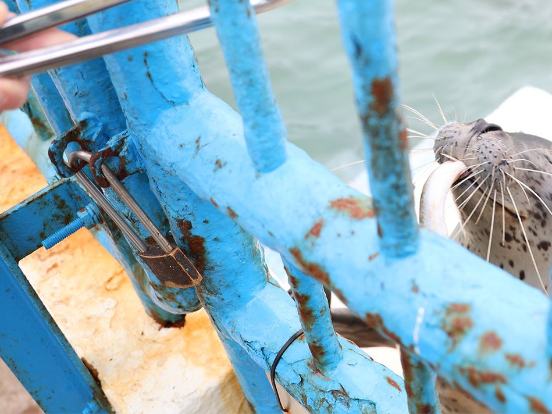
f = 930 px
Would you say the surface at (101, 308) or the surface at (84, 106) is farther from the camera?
surface at (101, 308)

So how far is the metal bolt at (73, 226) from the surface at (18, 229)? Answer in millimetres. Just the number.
39

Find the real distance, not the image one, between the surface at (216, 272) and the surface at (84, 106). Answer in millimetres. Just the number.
133

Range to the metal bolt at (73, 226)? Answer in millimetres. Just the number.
645

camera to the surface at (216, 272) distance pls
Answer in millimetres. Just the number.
592

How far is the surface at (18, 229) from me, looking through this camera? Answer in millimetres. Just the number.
617

